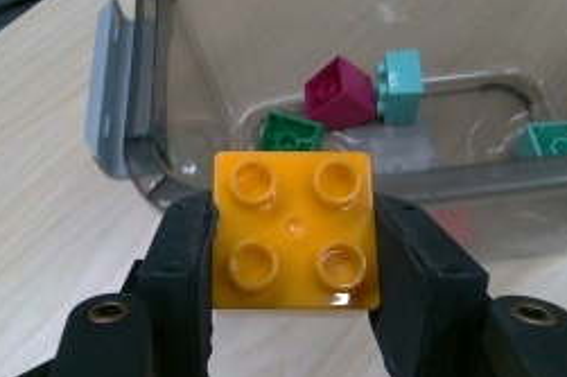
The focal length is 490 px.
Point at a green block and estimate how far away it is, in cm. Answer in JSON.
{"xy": [290, 134], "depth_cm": 28.9}
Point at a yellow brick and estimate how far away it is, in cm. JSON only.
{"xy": [292, 244], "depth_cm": 9.7}
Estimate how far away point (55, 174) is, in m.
0.337
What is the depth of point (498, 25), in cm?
32.8
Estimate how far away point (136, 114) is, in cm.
18.3
